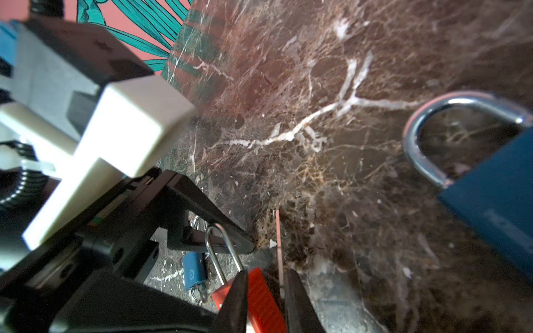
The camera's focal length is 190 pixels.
1. nearest to the jaws — the blue padlock at 193,259 or the red safety padlock at 265,317?
The red safety padlock
